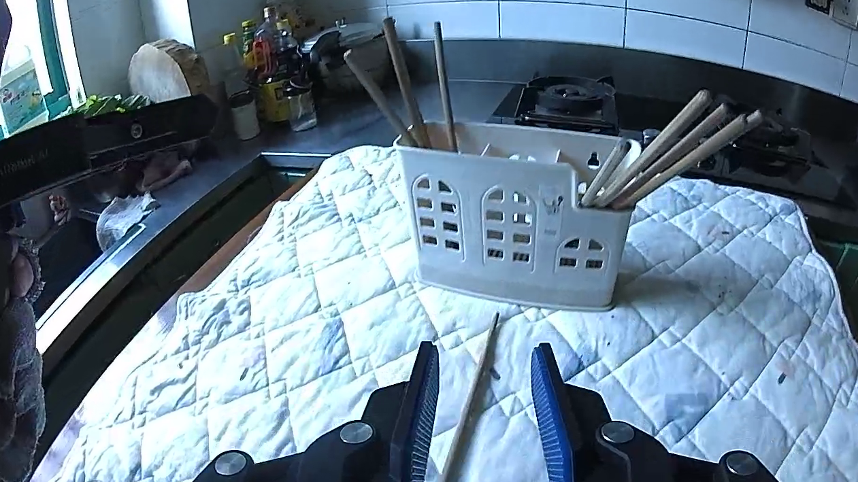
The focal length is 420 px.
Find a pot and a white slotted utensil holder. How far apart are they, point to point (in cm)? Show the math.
Pot: at (324, 49), depth ~ 85.5 cm
White slotted utensil holder: at (499, 225), depth ~ 33.6 cm
Difference across the image ~ 58.9 cm
Depth difference = 85.5 - 33.6 = 51.9 cm
Total distance = sqrt(difference across the image**2 + depth difference**2) = sqrt(58.9**2 + 51.9**2) = 78.5 cm
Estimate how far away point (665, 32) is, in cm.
88.2
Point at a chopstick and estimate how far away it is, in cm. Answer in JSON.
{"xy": [415, 111], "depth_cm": 32.1}
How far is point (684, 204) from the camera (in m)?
0.505
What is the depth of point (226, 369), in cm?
31.9
